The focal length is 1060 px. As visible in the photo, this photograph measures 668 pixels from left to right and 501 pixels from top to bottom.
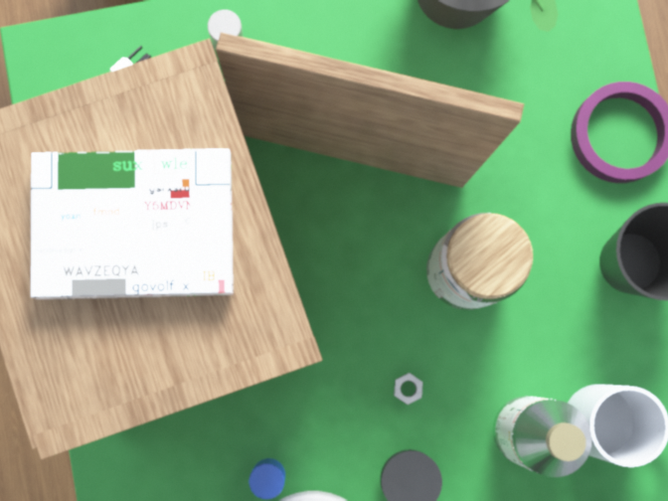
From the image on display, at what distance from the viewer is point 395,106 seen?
0.805m

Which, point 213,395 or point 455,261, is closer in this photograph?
point 213,395

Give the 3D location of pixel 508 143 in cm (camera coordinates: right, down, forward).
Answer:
(17.4, -10.6, 105.6)

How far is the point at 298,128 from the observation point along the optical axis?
0.958m

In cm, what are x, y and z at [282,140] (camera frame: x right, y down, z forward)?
(-5.0, -10.7, 102.6)

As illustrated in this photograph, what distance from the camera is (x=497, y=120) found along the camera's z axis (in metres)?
0.777

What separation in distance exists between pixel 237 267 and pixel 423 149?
0.817 feet

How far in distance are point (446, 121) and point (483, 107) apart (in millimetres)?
52

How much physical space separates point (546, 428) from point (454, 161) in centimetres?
24.4

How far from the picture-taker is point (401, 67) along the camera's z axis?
3.483ft

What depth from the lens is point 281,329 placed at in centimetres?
74.5

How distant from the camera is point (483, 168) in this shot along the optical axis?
3.453 feet

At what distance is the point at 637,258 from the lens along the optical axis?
1.043 m

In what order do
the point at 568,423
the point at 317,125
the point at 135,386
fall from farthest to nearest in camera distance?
the point at 317,125, the point at 568,423, the point at 135,386

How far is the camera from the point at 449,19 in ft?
3.342

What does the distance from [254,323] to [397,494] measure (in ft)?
1.073

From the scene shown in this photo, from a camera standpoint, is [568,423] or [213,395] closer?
[213,395]

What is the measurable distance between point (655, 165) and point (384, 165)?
26.3 cm

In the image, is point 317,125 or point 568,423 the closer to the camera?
point 568,423

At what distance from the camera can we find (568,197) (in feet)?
3.450

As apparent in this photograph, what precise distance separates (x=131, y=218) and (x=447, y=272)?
0.307 metres

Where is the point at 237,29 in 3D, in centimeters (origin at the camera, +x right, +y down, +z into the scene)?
(-9.3, -21.2, 101.4)

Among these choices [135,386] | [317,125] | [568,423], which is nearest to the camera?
[135,386]
